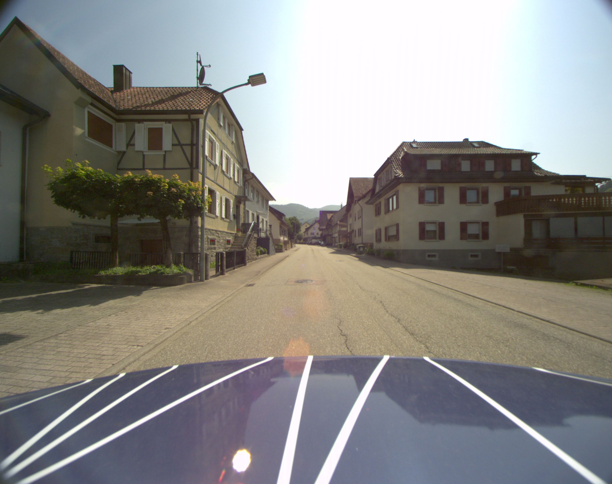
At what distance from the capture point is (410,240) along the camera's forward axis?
18.6 meters

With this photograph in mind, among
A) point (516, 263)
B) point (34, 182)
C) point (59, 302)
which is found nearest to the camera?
point (59, 302)

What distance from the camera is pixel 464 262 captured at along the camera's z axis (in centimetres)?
1835

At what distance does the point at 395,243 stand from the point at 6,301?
21.3 meters

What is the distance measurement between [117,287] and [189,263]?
3.45m

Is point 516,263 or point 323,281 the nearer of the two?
point 323,281

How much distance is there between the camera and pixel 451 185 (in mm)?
18511

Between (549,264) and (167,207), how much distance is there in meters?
21.6

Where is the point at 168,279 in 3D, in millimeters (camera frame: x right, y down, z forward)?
(-4413, 1218, 7298)

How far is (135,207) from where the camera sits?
257 inches

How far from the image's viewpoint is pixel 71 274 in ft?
26.3

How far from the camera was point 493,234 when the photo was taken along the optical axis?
1838cm

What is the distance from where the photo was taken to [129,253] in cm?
1096

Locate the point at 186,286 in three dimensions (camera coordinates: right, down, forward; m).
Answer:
(-4.07, 1.52, 7.73)

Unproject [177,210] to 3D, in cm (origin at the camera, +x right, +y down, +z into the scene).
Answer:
(-384, -94, 681)

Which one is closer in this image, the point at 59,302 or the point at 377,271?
the point at 59,302

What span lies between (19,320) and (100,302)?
1.41 meters

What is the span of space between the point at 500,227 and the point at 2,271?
2806 centimetres

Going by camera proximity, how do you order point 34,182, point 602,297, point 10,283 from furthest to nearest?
point 34,182
point 602,297
point 10,283

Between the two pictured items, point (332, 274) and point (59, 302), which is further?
point (332, 274)

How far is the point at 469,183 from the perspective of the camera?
18.3 m

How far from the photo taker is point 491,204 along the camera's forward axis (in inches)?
724

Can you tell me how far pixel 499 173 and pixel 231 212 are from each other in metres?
21.7
